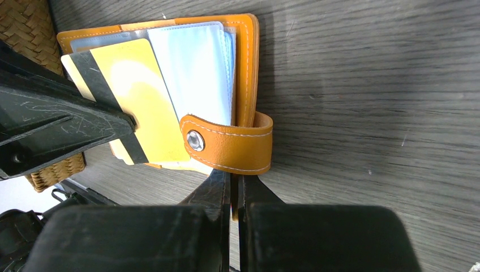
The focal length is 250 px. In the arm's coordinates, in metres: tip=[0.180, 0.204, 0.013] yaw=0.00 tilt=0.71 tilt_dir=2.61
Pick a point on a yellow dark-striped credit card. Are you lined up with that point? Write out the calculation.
Yellow dark-striped credit card: at (114, 71)
Where the gripper would land if it went straight down: (240, 160)
Error right in the image ≈ -0.071 m
Error up in the image ≈ 0.050 m
Image right, in the arm's axes = (cos(yaw), sin(yaw)) = (cos(0.00), sin(0.00)) = (1.000, 0.000)
Image up, in the arm's axes = (-sin(yaw), cos(yaw)) = (0.000, 1.000)
Move = error right · image right + error up · image up = -0.071 · (1.000, 0.000) + 0.050 · (0.000, 1.000) = (-0.071, 0.050) m
New position = tip + move = (0.180, 0.204) + (-0.071, 0.050) = (0.109, 0.254) m
Length of the move = √((-0.071)² + 0.050²) = 0.087 m
Lined up (within 0.02 m)? 0.087 ≥ 0.02, so no
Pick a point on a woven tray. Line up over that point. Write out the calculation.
Woven tray: at (27, 32)
Where the gripper would land if it went straight down: (240, 160)
Error right in the image ≈ -0.197 m
Error up in the image ≈ 0.060 m
Image right, in the arm's axes = (cos(yaw), sin(yaw)) = (cos(0.00), sin(0.00)) = (1.000, 0.000)
Image up, in the arm's axes = (-sin(yaw), cos(yaw)) = (0.000, 1.000)
Move = error right · image right + error up · image up = -0.197 · (1.000, 0.000) + 0.060 · (0.000, 1.000) = (-0.197, 0.060) m
New position = tip + move = (0.180, 0.204) + (-0.197, 0.060) = (-0.017, 0.264) m
Length of the move = √((-0.197)² + 0.060²) = 0.206 m
Lined up to begin with (within 0.02 m)? 0.206 ≥ 0.02, so no
